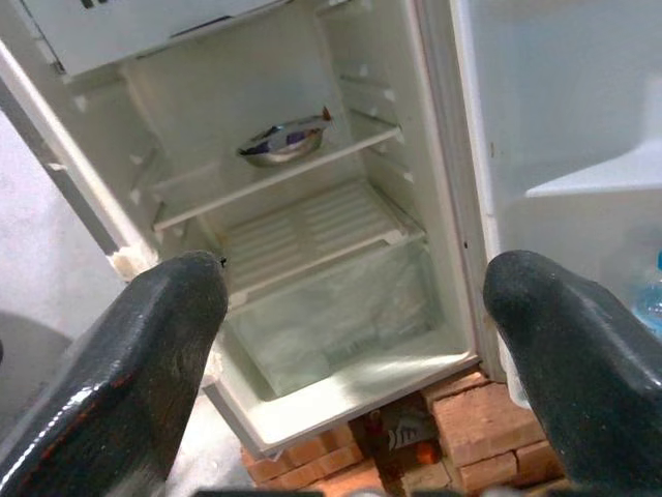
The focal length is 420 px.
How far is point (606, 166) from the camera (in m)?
0.40
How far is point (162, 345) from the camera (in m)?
0.07
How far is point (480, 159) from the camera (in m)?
0.40
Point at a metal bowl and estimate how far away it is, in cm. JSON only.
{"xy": [277, 142], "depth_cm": 63.8}
